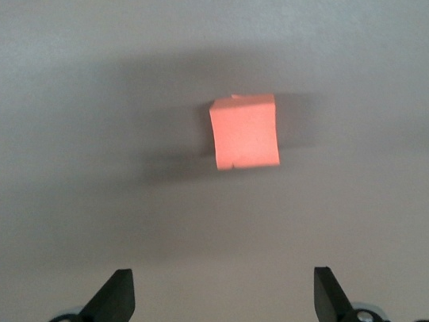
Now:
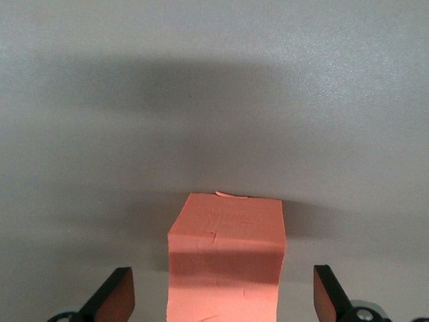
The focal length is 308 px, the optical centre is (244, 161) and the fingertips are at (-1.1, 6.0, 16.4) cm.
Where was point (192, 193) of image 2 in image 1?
[216, 99]
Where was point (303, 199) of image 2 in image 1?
[289, 90]
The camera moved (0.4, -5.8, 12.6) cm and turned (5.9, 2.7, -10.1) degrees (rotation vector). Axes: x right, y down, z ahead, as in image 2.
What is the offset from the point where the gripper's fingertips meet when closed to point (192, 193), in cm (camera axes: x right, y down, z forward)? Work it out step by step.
Match in image 1: (216, 99)
Lens distortion: small
Corrected for the turn = (216, 99) rotated by (-5.9, -2.7, 10.1) degrees = (210, 126)
Shift in y = 126 - 193 = -67 px
Pixels from centre = 126 - 161 = -35 px
Depth = (focal length · move down - pixels from centre · move ahead) / shift = (308 · (-5.8) - (-35) · 12.6) / (-67) = (-1786.4 - (-441)) / (-67) = -1345.4 / (-67) = 20.1 cm
Right of the camera = (x - centre x) · depth / focal length = (192 - 244) · 20.1 / 308 = -3.4 cm
Down from the camera = (y - centre y) · depth / focal length = (193 - 161) · 20.1 / 308 = 2.1 cm
Offset = (right, down, depth) - fingertips = (-3.4, 2.1, 20.1) - (-1.1, 6.0, 16.4) = (-2.3, -3.9, 3.7) cm
Would the fingertips close on that exact spot? no
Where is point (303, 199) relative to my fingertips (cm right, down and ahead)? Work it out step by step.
Match in image 1: (289, 90)
Lens distortion: small
Corrected for the turn = (289, 90) rotated by (-5.9, -2.7, 10.1) degrees = (282, 130)
Shift in y = 130 - 199 = -69 px
Pixels from centre = 130 - 161 = -31 px
Depth = (focal length · move down - pixels from centre · move ahead) / shift = (308 · (-5.8) - (-31) · 12.6) / (-69) = (-1786.4 - (-390.6)) / (-69) = -1395.8 / (-69) = 20.2 cm
Right of the camera = (x - centre x) · depth / focal length = (303 - 244) · 20.2 / 308 = 3.9 cm
Down from the camera = (y - centre y) · depth / focal length = (199 - 161) · 20.2 / 308 = 2.5 cm
Offset = (right, down, depth) - fingertips = (3.9, 2.5, 20.2) - (-1.1, 6.0, 16.4) = (5.0, -3.5, 3.8) cm
Would the fingertips close on that exact spot? no
